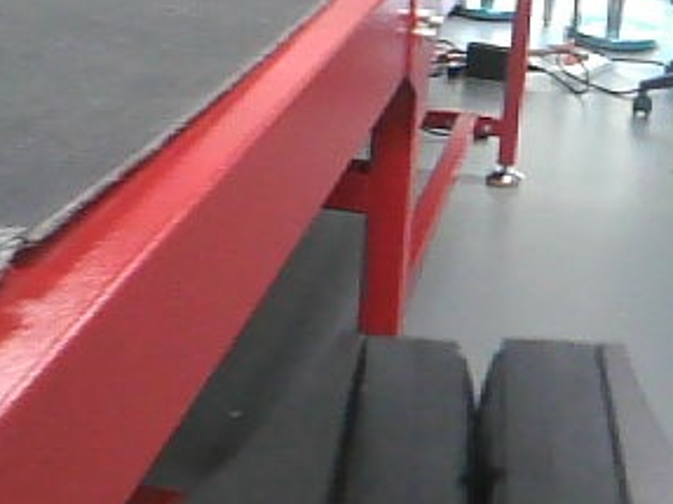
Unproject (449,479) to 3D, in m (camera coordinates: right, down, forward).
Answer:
(0.009, 0.019, 0.097)

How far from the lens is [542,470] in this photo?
96 mm

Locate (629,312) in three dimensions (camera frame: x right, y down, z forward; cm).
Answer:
(53.1, 11.2, 206.8)

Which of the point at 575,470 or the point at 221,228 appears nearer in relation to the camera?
the point at 575,470

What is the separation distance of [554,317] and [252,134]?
1.591 meters

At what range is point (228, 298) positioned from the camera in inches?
20.77

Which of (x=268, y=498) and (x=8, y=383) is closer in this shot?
(x=268, y=498)

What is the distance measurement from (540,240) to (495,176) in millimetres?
287

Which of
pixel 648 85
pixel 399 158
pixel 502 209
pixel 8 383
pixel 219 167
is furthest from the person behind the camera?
pixel 648 85

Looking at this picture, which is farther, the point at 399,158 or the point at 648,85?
the point at 648,85

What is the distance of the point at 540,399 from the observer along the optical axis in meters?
0.105

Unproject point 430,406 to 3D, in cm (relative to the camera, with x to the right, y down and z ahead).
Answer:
(0.9, 1.4, 10.7)

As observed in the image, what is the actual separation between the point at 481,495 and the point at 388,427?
1.2 centimetres

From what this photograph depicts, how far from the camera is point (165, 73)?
0.569 metres

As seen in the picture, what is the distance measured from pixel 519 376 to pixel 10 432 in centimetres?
24.4

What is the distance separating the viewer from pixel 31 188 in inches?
17.33

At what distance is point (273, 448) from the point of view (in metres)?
0.101

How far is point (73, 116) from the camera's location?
51.1cm

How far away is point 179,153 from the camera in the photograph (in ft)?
1.607

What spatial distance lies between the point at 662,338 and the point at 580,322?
0.146 metres

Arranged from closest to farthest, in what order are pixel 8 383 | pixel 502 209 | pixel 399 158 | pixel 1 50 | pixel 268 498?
pixel 268 498
pixel 8 383
pixel 1 50
pixel 399 158
pixel 502 209

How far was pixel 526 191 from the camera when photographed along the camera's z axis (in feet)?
8.403

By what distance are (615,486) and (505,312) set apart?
198.7 cm
